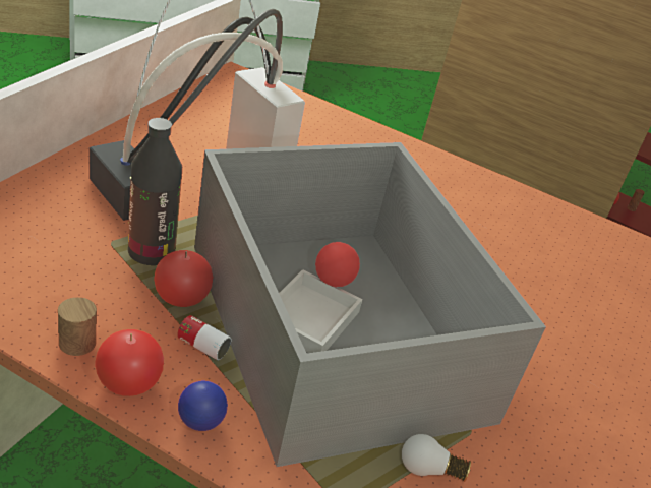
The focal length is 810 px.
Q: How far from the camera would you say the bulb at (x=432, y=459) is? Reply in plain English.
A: About 0.915 m from the camera.
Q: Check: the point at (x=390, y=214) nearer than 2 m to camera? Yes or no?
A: yes
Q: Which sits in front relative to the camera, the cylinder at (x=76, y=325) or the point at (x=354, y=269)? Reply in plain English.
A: The cylinder at (x=76, y=325) is the nearer one.
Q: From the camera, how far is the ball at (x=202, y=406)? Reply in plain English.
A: I'd estimate 0.902 m.
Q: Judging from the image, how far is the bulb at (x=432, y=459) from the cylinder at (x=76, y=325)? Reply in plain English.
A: Just about 0.444 m.
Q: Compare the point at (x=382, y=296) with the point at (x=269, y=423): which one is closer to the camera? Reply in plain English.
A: The point at (x=269, y=423).
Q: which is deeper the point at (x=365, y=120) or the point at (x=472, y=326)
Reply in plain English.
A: The point at (x=365, y=120) is the more distant one.
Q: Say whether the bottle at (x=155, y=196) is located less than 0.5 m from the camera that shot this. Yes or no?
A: no
